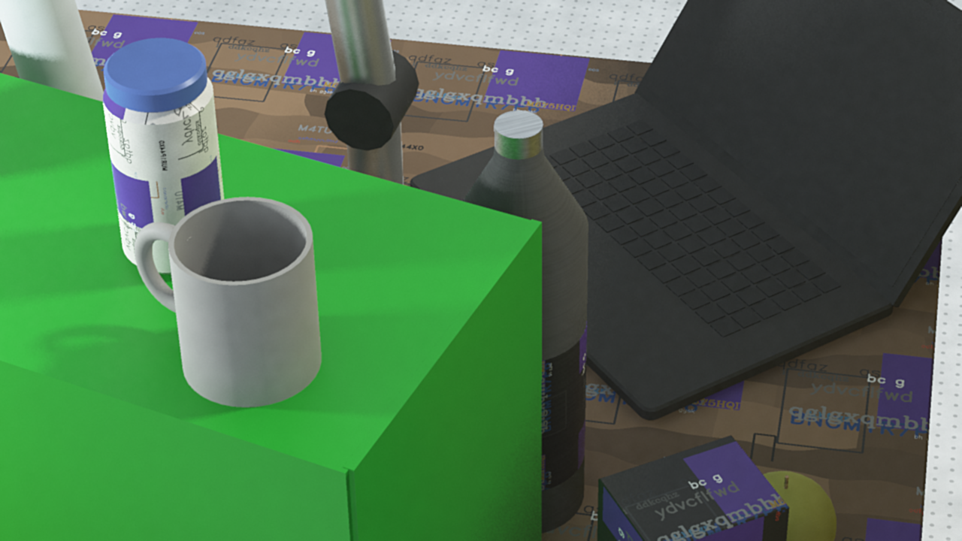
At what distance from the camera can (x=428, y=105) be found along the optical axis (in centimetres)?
205.3

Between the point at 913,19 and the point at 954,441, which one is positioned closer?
the point at 913,19

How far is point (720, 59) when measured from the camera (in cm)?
198.1

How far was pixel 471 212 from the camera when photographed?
1458 millimetres

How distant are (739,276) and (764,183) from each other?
0.372 feet

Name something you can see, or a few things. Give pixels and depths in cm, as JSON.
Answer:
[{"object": "mug", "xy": [240, 319], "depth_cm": 128.4}]

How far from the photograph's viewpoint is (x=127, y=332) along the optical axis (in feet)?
4.507

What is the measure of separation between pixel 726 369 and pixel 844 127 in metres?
0.241

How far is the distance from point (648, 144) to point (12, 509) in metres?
0.729

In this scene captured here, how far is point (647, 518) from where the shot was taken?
4.652 ft

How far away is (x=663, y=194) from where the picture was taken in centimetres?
193.0

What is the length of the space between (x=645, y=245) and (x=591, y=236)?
4.4cm

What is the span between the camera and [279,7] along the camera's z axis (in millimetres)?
3352

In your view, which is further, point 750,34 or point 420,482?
point 750,34

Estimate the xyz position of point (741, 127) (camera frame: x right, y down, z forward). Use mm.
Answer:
(210, -116, 1953)

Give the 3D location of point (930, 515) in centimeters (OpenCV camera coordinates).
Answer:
(47.4, 25.8, 254.8)

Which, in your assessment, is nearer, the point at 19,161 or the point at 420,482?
the point at 420,482

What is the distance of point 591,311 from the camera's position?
1.816m
